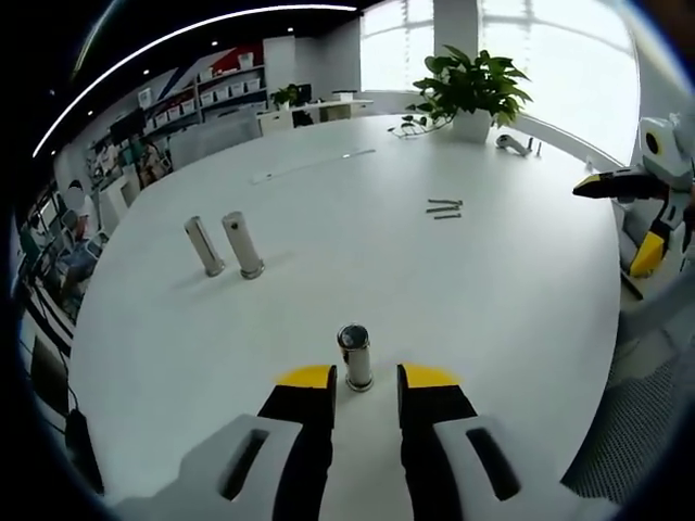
The image puts point column 533, row 305 at a depth of 17.1 centimeters.
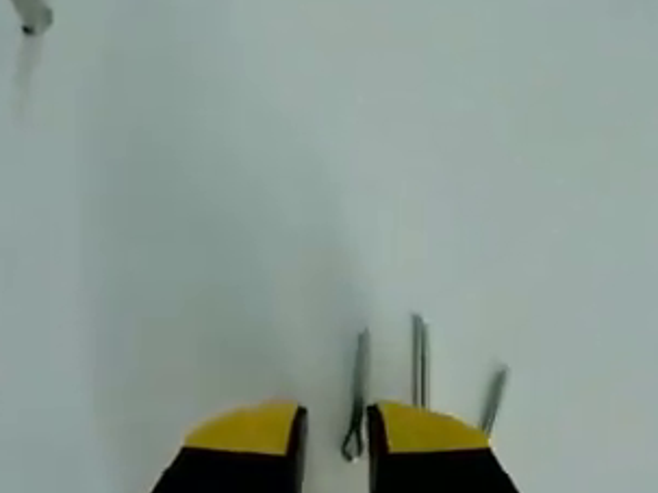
The image puts point column 246, row 116 at a depth of 16.2 centimeters.
